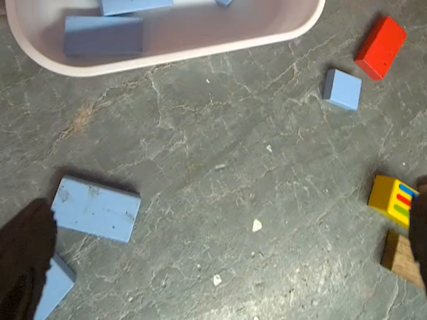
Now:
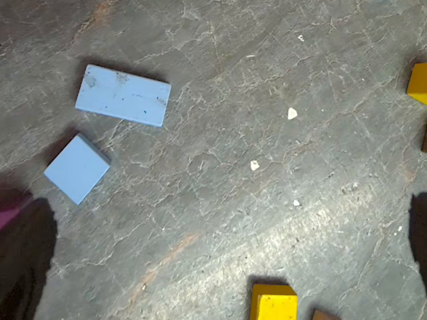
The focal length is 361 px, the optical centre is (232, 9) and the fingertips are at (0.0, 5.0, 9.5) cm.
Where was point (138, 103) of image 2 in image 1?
[108, 218]
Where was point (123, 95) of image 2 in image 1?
[93, 209]
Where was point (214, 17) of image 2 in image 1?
[188, 127]
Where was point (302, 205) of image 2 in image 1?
out of view
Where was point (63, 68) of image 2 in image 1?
[39, 178]
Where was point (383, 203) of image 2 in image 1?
out of view
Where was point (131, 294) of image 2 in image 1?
out of view
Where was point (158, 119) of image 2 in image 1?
[126, 234]
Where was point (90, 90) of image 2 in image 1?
[62, 204]
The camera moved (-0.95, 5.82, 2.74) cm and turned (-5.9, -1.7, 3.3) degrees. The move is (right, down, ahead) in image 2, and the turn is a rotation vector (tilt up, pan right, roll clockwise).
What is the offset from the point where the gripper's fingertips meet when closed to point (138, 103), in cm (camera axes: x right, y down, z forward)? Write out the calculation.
Same point in image 1: (108, 218)
Lens distortion: small, but non-square pixels can throw off triangulation
Estimated depth ≈ 25.4 cm
Right of the camera ≈ -6.6 cm
Down from the camera ≈ 6.2 cm
From the fingertips = (right, down, depth) - fingertips = (-6.6, 6.2, 25.4) - (0.0, 5.0, 9.5) = (-6.6, 1.2, 15.9) cm
Between the fingers? no
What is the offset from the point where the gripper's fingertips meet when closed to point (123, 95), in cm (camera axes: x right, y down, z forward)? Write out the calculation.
Same point in image 1: (93, 209)
Lens distortion: small, but non-square pixels can throw off triangulation
Estimated depth ≈ 25.2 cm
Right of the camera ≈ -7.6 cm
Down from the camera ≈ 5.6 cm
From the fingertips = (right, down, depth) - fingertips = (-7.6, 5.6, 25.2) - (0.0, 5.0, 9.5) = (-7.6, 0.6, 15.7) cm
Between the fingers? no
